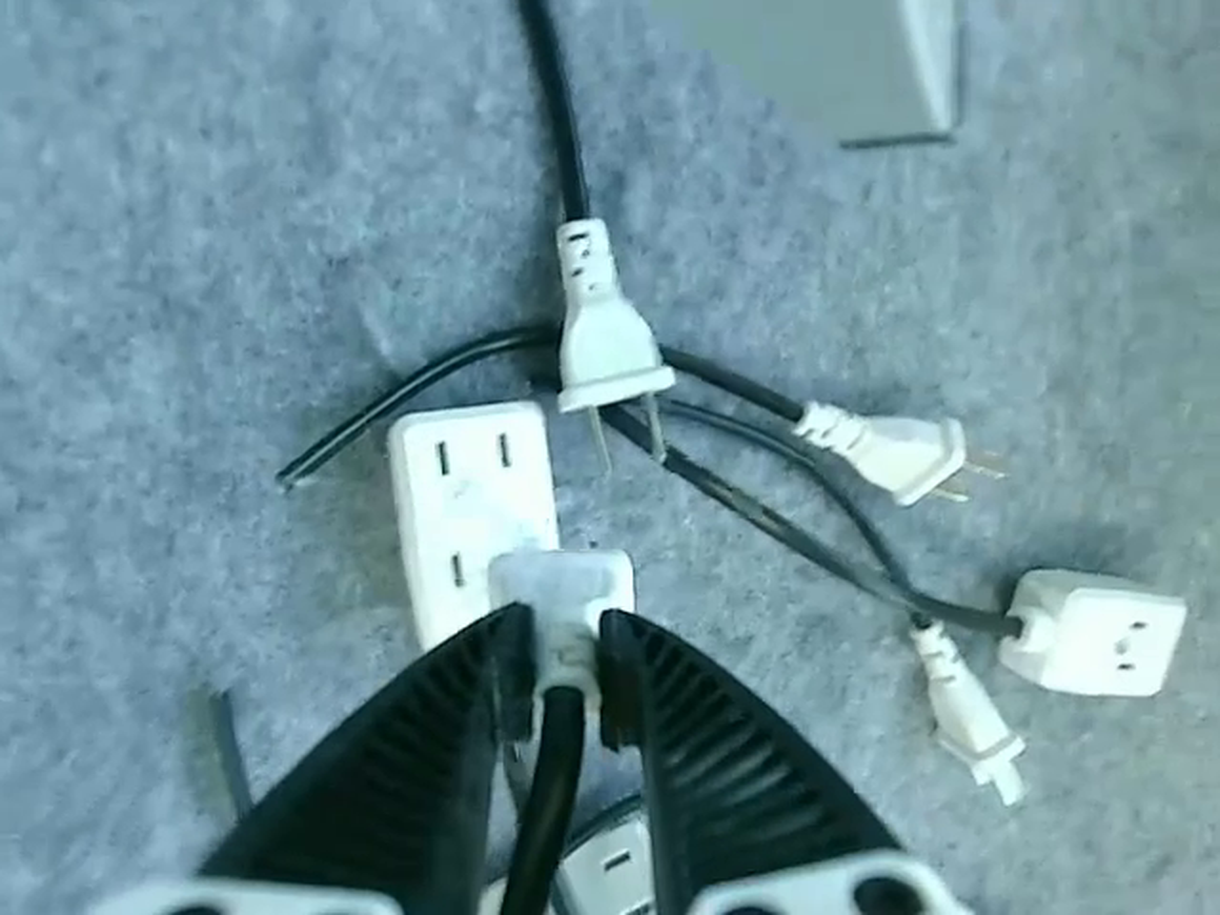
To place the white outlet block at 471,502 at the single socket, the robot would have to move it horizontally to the right in the image.
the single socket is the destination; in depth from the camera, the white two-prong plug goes farther
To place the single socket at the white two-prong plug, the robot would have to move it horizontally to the left in the image.
